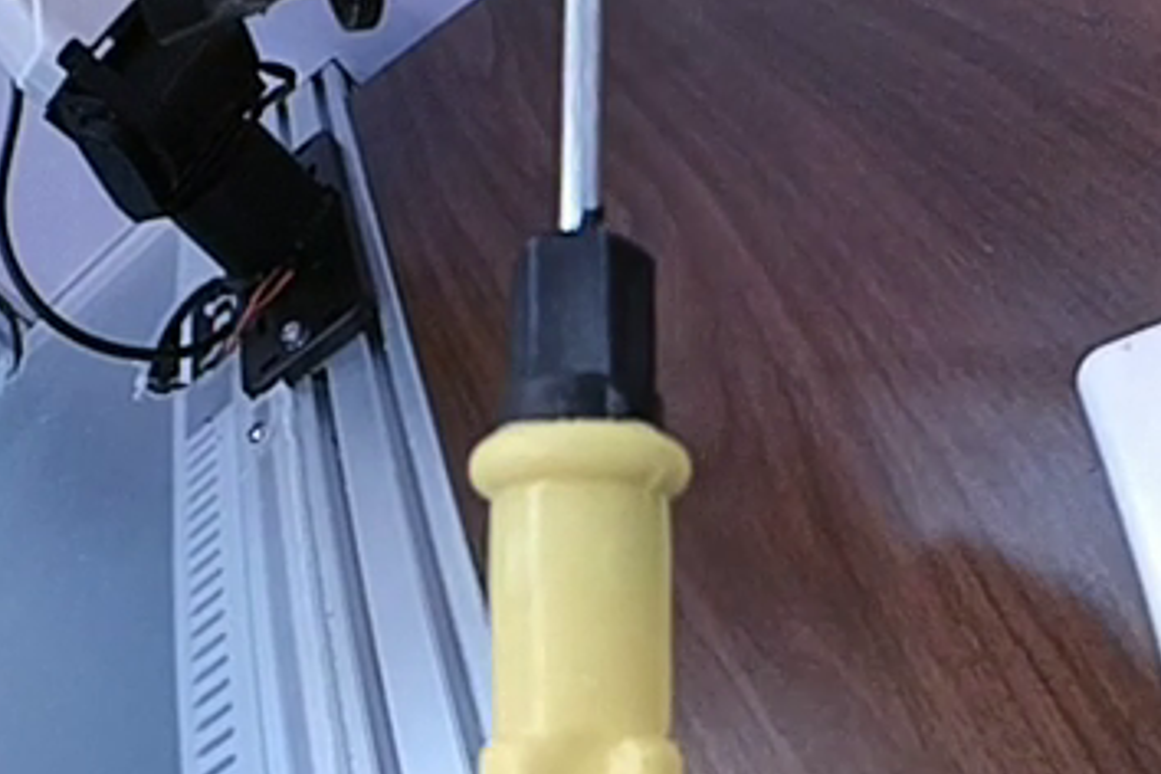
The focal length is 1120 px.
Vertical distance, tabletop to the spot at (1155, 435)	1.8 cm
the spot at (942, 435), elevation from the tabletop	0.0 cm
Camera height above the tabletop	22.3 cm
